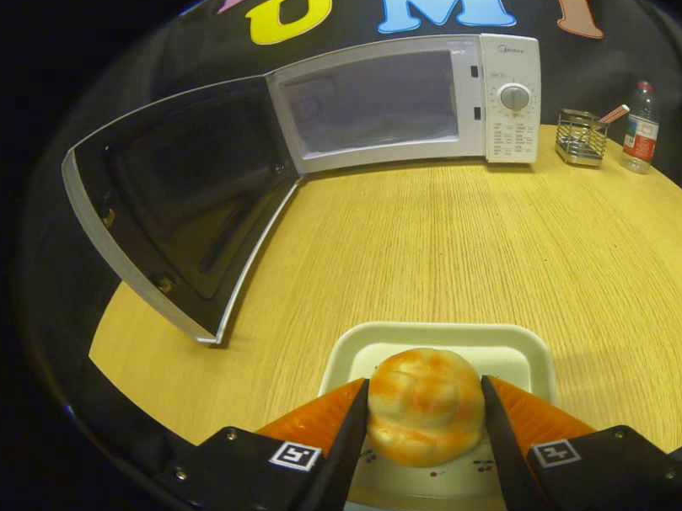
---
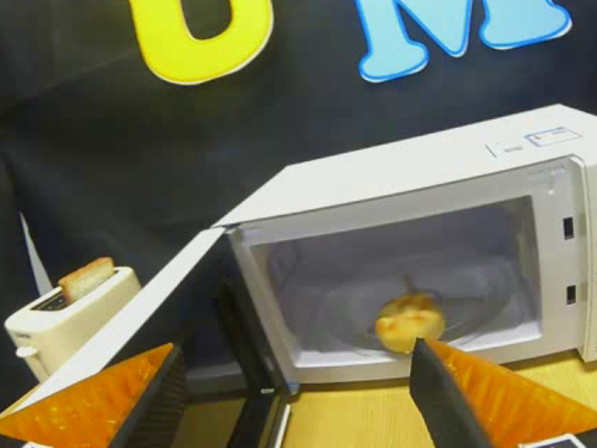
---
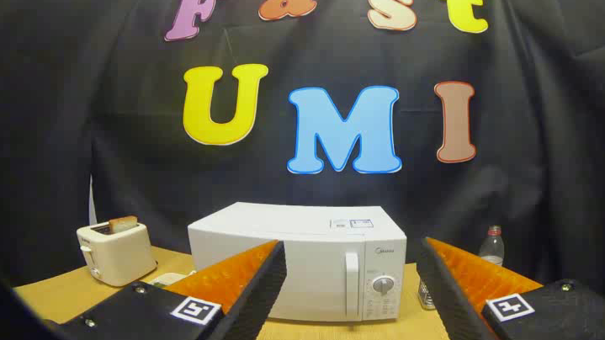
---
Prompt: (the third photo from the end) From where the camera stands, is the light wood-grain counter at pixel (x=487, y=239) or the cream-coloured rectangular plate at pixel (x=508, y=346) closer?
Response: the cream-coloured rectangular plate

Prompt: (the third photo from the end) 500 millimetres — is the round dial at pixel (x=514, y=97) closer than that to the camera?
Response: yes

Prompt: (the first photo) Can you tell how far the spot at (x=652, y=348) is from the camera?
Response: 88 millimetres

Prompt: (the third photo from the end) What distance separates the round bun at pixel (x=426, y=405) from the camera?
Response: 97 millimetres

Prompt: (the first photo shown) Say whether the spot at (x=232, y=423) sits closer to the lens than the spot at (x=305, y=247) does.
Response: yes

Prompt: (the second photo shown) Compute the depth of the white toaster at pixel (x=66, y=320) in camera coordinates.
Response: 490 millimetres

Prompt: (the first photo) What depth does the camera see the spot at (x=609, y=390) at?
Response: 90 millimetres

